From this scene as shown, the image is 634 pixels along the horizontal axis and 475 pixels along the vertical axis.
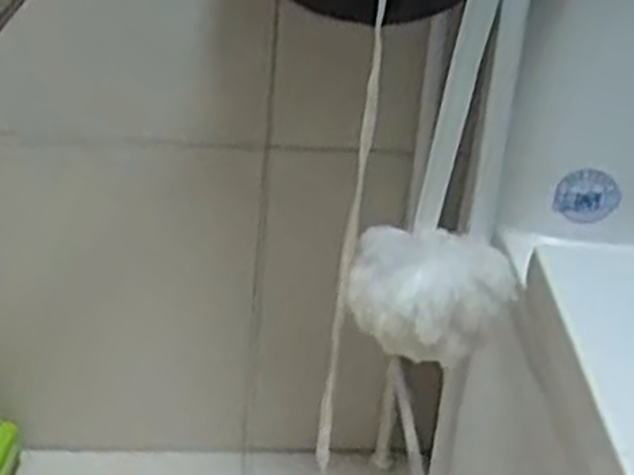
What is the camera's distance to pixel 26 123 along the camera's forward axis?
107.8 centimetres

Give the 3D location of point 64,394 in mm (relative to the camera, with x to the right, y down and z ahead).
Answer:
(-315, 195, 1319)

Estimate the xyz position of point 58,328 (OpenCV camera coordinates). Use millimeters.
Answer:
(-310, 109, 1271)

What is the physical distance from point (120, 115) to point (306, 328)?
14.02 inches

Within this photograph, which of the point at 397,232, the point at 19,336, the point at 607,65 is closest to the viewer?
the point at 397,232

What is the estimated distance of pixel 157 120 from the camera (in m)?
1.055

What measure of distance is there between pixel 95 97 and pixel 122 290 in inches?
10.87

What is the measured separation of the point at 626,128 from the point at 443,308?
0.395 m

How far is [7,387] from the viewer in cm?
129.9

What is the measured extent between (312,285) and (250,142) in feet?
0.727

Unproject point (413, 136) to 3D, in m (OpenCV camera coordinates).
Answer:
(0.092, -0.096, 1.010)

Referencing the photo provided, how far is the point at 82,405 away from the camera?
1.329 m

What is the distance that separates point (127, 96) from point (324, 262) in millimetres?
291

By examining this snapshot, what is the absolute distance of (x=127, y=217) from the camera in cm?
116.5

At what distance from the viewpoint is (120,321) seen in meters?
1.267

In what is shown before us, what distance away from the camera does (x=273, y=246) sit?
117.7 centimetres

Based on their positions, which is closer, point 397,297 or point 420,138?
point 397,297

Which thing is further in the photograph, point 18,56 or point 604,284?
point 18,56

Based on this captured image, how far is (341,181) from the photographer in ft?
3.477

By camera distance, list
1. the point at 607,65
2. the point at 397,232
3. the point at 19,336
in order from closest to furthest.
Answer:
1. the point at 397,232
2. the point at 607,65
3. the point at 19,336

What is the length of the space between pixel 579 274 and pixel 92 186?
1.876 feet

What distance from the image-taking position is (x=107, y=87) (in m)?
1.037
